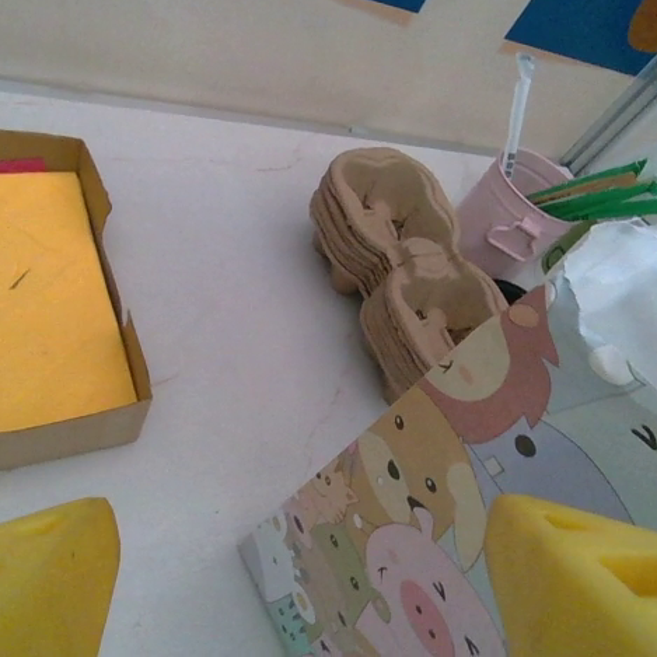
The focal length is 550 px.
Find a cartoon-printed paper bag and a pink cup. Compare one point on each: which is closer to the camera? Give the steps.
Cartoon-printed paper bag: pixel (367, 565), depth ≈ 21.1 cm
Pink cup: pixel (507, 233), depth ≈ 47.5 cm
Comparison: 21.1 < 47.5
Closer to the camera: cartoon-printed paper bag
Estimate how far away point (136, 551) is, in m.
0.30
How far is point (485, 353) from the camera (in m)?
0.14
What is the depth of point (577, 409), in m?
0.13
